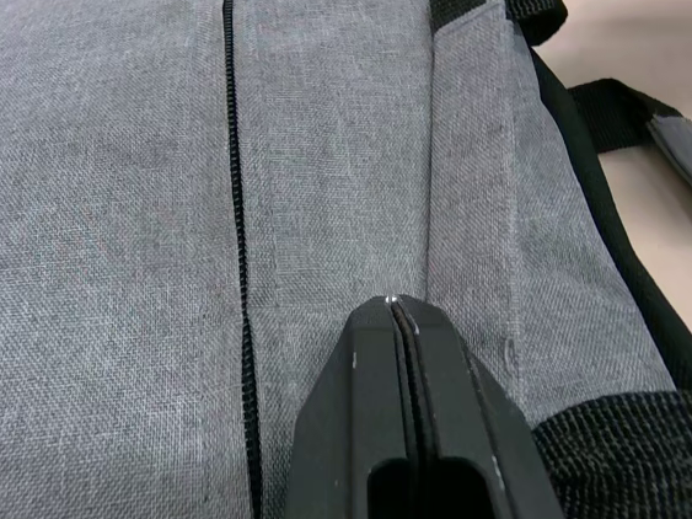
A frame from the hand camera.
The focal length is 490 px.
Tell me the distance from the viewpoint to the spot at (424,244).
10.9 cm
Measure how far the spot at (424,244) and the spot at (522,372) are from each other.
3.5 cm
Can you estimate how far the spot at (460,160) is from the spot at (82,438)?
9.4 cm
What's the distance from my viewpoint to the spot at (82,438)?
8.3 cm
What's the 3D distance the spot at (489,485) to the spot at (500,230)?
5.6 cm
